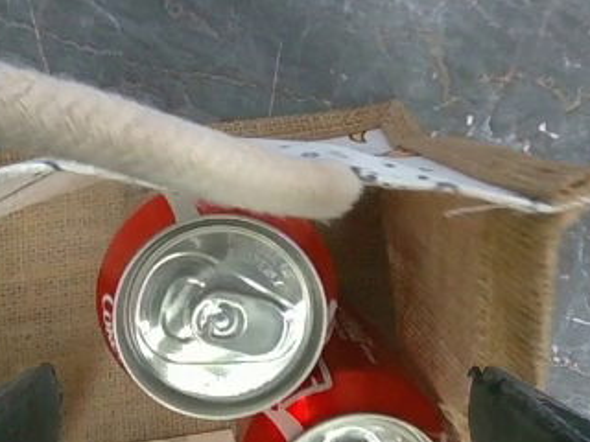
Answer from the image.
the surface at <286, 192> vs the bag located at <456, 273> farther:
The bag located at <456, 273>
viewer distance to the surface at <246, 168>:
106 millimetres
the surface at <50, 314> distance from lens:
285 millimetres
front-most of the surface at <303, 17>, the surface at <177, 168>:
The surface at <177, 168>
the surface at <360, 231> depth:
283 millimetres
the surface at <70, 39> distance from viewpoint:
271 millimetres
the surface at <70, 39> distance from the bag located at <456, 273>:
171 millimetres
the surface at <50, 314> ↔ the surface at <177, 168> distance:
209 millimetres
